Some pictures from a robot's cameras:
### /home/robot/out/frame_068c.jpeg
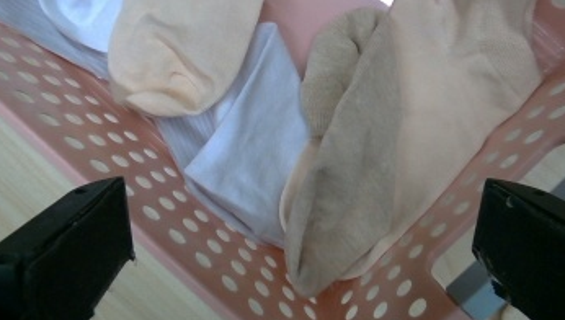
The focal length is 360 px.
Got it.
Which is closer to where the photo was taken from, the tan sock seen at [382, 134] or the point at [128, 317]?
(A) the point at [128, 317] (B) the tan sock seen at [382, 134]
B
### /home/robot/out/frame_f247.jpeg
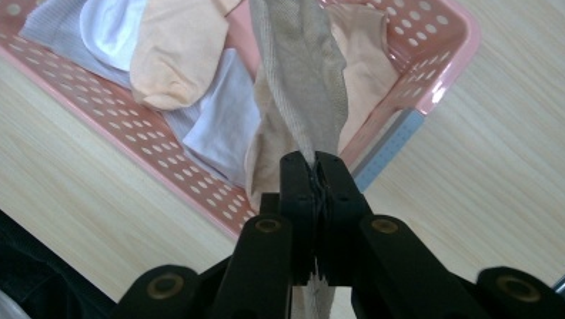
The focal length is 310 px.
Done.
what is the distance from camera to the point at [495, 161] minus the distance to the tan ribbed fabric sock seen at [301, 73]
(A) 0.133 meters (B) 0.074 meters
A
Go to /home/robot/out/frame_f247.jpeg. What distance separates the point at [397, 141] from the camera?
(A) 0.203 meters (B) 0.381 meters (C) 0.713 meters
A
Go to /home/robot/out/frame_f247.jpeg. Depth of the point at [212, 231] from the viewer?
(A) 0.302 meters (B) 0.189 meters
A
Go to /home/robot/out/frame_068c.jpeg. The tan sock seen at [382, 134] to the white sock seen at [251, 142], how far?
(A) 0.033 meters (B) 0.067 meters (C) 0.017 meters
B
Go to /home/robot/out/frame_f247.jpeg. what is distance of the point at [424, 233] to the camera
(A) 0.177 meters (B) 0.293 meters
B
